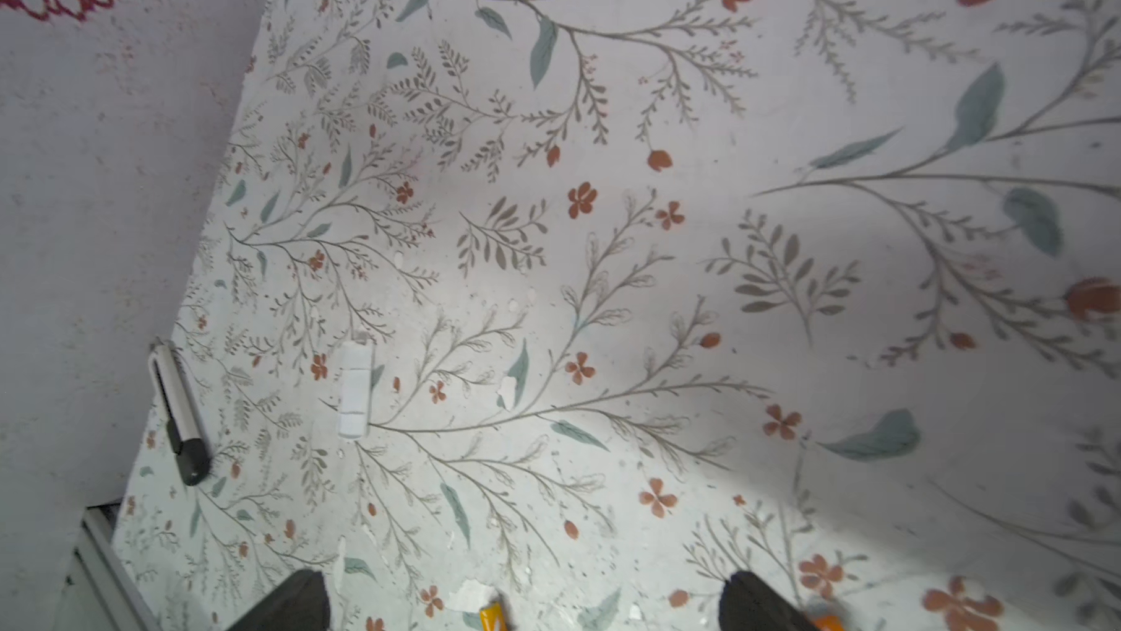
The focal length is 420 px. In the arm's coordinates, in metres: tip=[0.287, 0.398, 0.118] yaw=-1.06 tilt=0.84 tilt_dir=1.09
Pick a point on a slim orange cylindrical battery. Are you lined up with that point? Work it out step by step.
Slim orange cylindrical battery: at (495, 625)
Where the gripper would land if lowered vertically: (639, 528)
Gap right in the picture ≈ -0.067 m
Gap up in the picture ≈ -0.045 m
Picture right, in the arm's axes = (cos(yaw), sin(yaw)) = (cos(-1.06), sin(-1.06)) = (0.489, -0.872)
Picture up, in the arm's axes = (-sin(yaw), cos(yaw)) = (0.872, 0.489)
Move = gap right · picture right + gap up · picture up = -0.067 · (0.489, -0.872) + (-0.045) · (0.872, 0.489) = (-0.072, 0.036) m
Goal = tip + move = (0.287, 0.398) + (-0.072, 0.036) = (0.215, 0.434) m
Distance to move = √((-0.072)² + 0.036²) = 0.080 m
Lined up (within 0.02 m)? 0.080 ≥ 0.02, so no
